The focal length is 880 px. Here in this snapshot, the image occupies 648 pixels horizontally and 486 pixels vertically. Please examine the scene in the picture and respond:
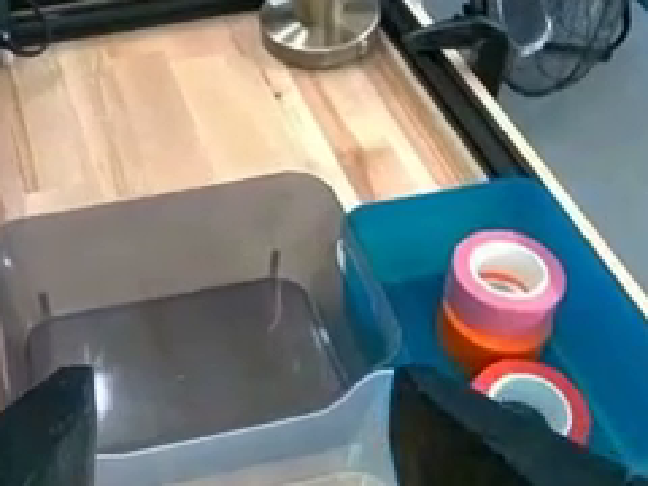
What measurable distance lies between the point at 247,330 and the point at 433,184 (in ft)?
0.609

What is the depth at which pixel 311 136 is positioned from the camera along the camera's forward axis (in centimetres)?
65.5

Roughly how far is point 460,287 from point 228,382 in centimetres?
14.1

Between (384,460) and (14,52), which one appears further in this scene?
(14,52)

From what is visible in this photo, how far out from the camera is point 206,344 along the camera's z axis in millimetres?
518

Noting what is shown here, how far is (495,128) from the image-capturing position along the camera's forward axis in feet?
2.124

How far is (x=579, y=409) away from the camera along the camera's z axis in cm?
48.2

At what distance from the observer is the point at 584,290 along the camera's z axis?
511 millimetres

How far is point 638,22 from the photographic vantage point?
7.816 ft

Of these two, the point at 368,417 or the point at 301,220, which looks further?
the point at 301,220

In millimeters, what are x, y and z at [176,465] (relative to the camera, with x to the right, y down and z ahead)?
(-74, 112, 430)

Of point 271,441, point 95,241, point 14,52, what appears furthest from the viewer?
point 14,52

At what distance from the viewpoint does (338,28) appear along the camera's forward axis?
0.714 meters

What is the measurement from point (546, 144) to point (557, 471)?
2018 mm

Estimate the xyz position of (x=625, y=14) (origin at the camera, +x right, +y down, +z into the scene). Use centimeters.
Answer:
(68.0, -52.8, 216.1)

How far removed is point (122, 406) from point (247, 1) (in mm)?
408

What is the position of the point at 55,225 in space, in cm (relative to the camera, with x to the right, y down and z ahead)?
(-14.9, -1.0, 46.6)

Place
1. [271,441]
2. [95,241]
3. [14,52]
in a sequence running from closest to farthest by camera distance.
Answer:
1. [271,441]
2. [95,241]
3. [14,52]

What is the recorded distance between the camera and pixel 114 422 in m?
0.475

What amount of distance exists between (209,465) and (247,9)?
0.446 metres

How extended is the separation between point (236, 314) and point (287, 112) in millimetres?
199

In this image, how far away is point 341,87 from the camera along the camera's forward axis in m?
0.697

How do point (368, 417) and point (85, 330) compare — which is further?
point (85, 330)
